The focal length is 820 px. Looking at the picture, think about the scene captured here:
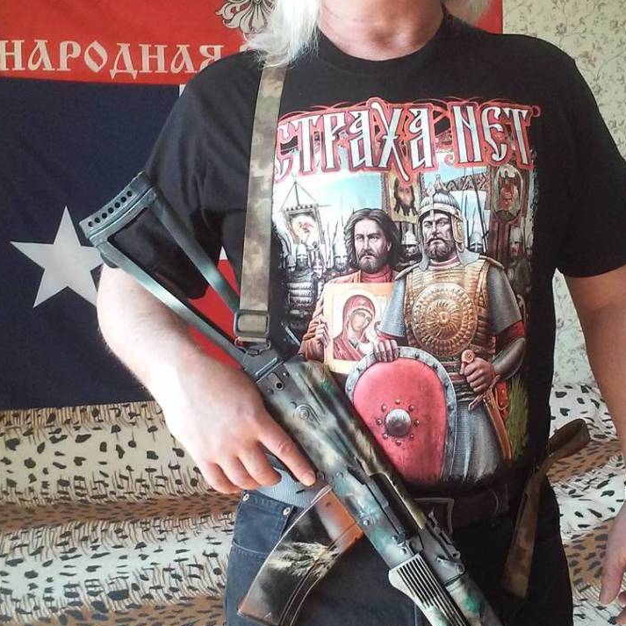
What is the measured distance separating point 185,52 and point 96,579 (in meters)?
1.43

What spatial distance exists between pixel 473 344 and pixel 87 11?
1927mm

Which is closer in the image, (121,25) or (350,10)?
(350,10)

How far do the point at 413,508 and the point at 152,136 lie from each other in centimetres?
187

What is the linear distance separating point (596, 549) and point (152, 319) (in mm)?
1282

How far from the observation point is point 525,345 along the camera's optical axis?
0.71 meters

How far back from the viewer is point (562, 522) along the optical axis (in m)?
1.81

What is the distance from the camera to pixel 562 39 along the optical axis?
2.41 m

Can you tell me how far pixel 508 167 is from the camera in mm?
695

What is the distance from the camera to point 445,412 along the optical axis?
2.23 feet

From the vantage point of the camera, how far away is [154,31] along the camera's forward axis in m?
2.30

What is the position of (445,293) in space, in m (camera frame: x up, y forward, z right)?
(0.02, 0.68, 0.11)

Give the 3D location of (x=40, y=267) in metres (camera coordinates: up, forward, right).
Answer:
(0.12, 2.28, -0.74)

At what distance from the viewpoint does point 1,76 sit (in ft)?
7.35

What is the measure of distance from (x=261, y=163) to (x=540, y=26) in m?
1.99

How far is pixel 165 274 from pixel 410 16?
1.05 feet

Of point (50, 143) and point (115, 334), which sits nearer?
point (115, 334)

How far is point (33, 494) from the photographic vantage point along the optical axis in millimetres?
2119

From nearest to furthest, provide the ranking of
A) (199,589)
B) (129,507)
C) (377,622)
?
(377,622)
(199,589)
(129,507)

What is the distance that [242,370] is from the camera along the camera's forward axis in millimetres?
683

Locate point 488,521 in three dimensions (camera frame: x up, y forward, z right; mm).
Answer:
(-183, 708, 154)

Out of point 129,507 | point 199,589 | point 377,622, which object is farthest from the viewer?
point 129,507

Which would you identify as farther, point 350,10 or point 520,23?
point 520,23
